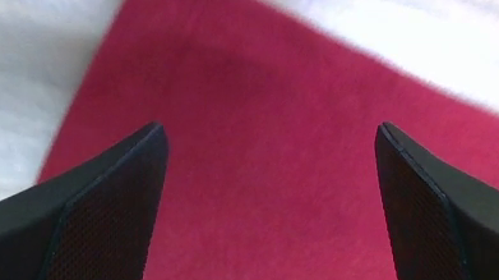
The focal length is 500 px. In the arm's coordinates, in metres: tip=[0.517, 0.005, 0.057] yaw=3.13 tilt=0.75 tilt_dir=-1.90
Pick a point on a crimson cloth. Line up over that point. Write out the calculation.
Crimson cloth: pixel (269, 274)
Going straight down, the gripper lands at: (243, 104)
Gap right in the picture ≈ 0.010 m
Gap up in the picture ≈ -0.071 m
Picture right, in the arm's axes = (cos(yaw), sin(yaw)) = (cos(3.13), sin(3.13)) = (-1.000, 0.012)
Picture up, in the arm's axes = (-sin(yaw), cos(yaw)) = (-0.012, -1.000)
Move = gap right · picture right + gap up · picture up = 0.010 · (-1.000, 0.012) + (-0.071) · (-0.012, -1.000) = (-0.009, 0.071) m
New position = tip + move = (0.517, 0.005) + (-0.009, 0.071) = (0.508, 0.076) m
Length of the move = √((-0.009)² + 0.071²) = 0.072 m
Lined up before moving (within 0.02 m)? 0.072 ≥ 0.02, so no
